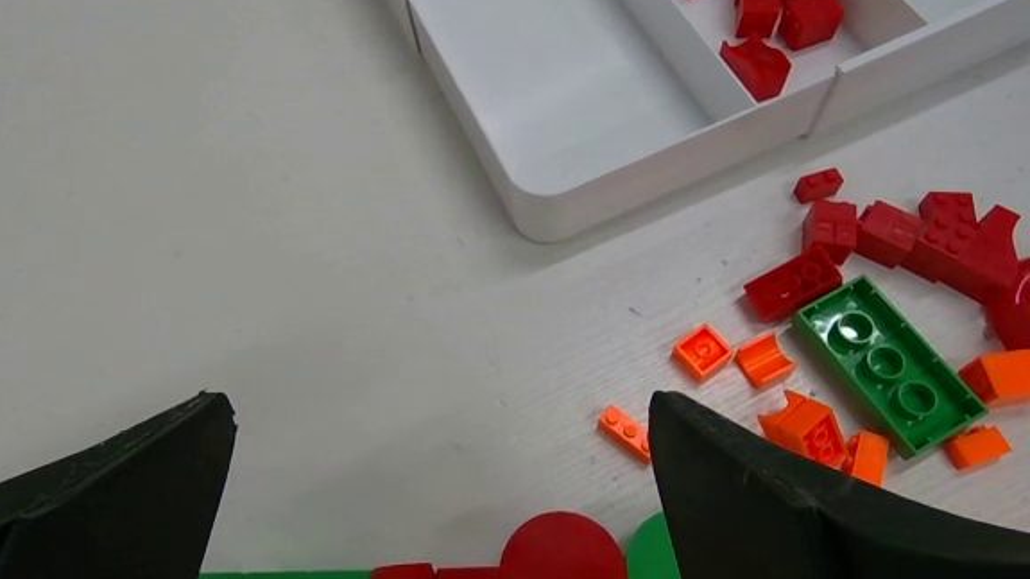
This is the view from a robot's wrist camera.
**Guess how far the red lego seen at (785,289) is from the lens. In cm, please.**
about 27.2 cm

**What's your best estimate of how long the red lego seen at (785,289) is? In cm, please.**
about 3.3 cm

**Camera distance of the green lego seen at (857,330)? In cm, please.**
about 26.4 cm

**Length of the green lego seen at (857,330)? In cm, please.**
about 6.3 cm

